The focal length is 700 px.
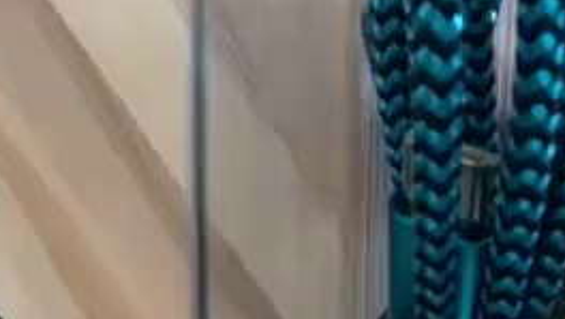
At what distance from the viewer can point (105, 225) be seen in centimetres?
26.1

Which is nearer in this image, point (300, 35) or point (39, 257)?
point (300, 35)

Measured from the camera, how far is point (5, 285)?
27.5 cm

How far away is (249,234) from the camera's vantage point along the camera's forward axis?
0.244 m

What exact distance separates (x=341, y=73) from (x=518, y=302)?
170 mm

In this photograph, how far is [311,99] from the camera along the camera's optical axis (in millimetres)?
235

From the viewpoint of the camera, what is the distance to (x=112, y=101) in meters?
0.256

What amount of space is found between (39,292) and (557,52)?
9.74 inches

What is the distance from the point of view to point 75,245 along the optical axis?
0.869 feet

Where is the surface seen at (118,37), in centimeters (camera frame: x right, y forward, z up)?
(-5.6, 25.4, 4.2)

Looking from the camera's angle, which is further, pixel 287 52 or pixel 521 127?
pixel 287 52

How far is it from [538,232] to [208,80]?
0.623ft

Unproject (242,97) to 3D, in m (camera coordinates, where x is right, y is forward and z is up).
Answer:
(-0.012, 0.242, 0.021)

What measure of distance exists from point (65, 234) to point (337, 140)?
109 mm

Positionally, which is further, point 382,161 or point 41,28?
point 41,28

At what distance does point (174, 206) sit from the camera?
0.827ft

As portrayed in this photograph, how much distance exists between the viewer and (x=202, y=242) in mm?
250
